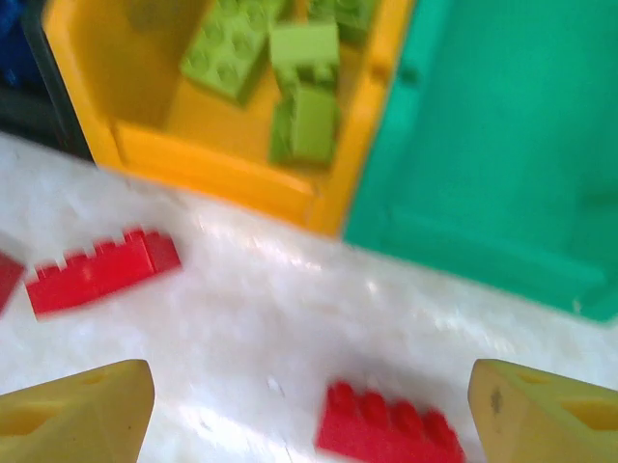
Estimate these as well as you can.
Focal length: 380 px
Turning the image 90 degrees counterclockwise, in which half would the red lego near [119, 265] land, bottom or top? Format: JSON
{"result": "bottom"}
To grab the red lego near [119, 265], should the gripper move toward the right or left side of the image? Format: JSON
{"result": "left"}
